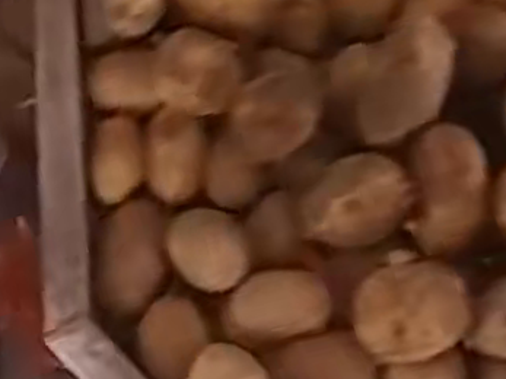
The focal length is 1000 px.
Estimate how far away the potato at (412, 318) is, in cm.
53.0
